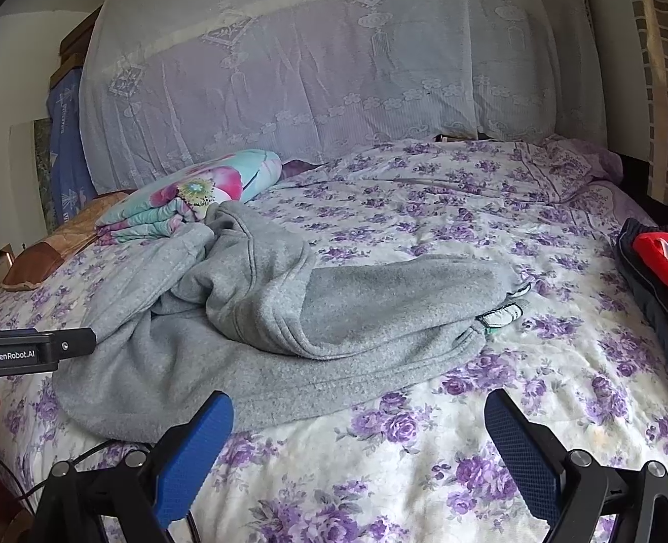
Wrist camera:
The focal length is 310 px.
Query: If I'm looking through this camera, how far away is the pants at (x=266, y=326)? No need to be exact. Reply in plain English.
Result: It's 21cm away.
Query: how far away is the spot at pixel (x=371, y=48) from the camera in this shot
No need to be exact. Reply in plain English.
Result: It's about 72cm away.
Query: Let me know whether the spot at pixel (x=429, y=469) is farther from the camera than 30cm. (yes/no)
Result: no
